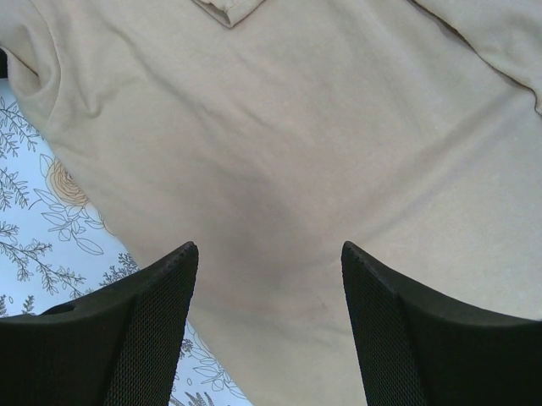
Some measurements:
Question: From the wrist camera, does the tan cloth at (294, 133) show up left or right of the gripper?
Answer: right

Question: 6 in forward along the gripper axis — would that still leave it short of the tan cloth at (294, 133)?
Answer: No.

